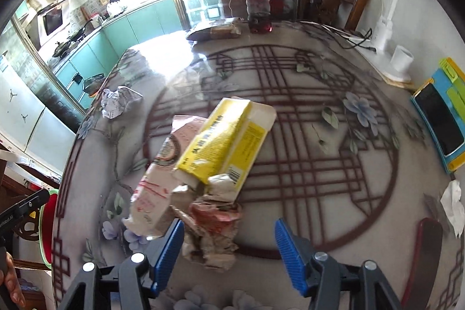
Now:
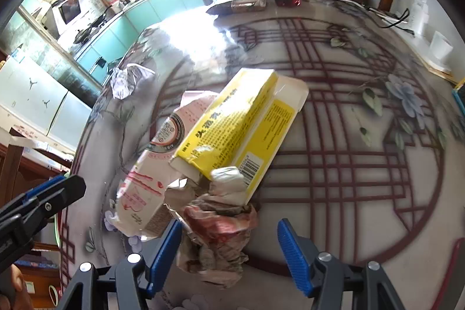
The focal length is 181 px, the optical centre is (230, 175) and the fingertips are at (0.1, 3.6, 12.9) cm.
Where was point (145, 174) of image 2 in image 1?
[154, 182]
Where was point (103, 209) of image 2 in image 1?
[100, 220]
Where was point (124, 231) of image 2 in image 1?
[136, 231]
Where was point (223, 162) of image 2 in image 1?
[216, 171]
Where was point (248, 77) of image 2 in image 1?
[229, 106]
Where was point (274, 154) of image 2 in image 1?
[251, 165]
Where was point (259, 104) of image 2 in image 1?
[239, 127]
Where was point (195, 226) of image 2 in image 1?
[200, 218]
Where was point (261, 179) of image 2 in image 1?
[242, 184]
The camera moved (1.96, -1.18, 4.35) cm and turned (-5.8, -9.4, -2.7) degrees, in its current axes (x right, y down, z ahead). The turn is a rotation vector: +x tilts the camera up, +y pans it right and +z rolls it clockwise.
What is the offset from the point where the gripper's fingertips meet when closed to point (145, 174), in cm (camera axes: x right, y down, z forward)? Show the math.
Same point in image 1: (154, 182)
Lens distortion: small
Without the rotation = (154, 182) rotated by (5.8, 9.4, 2.7) degrees = (187, 161)
Disparity in x = 187 - 145 = 42 px
Pixels from centre = 187 - 230 = -43 px
Depth = (focal length * move right - pixels from centre * move ahead) / disparity = (181 * 1.96 - (-43) * 4.35) / 42 = (354.76 - (-187.05)) / 42 = 541.81 / 42 = 12.9 cm
Right of the camera: about -6.5 cm
Down from the camera: about -0.1 cm
Offset = (right, down, depth) - fingertips = (-6.5, -0.1, 12.9) - (0.1, 3.6, 12.9) = (-6.6, -3.7, 0.0) cm
Between the fingers? no
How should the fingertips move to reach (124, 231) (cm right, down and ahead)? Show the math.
Same point in image 1: (136, 231)
Lens distortion: noticeable, but triangulation still works here
Without the rotation = (136, 231) rotated by (5.8, 9.4, 2.7) degrees = (171, 205)
Disparity in x = 171 - 124 = 47 px
Pixels from centre = 171 - 230 = -59 px
Depth = (focal length * move right - pixels from centre * move ahead) / disparity = (181 * 1.96 - (-59) * 4.35) / 47 = (354.76 - (-256.65)) / 47 = 611.41 / 47 = 13.0 cm
Right of the camera: about -9.0 cm
Down from the camera: about 4.8 cm
Offset = (right, down, depth) - fingertips = (-9.0, 4.8, 13.0) - (0.1, 3.6, 12.9) = (-9.1, 1.2, 0.1) cm
Between the fingers? no
